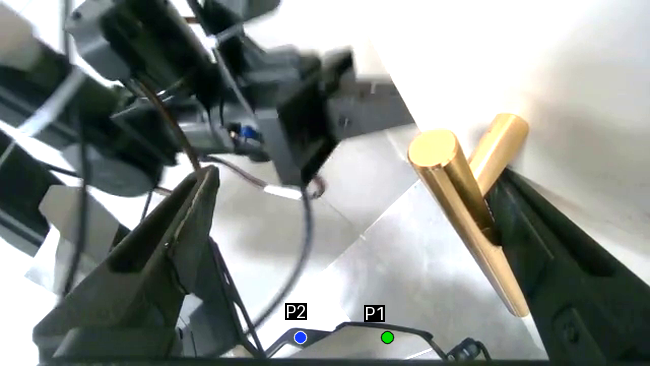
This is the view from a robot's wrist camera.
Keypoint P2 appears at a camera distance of 71.2 cm.
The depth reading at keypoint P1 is 62.9 cm.
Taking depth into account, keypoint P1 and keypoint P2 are 19.4 cm apart.
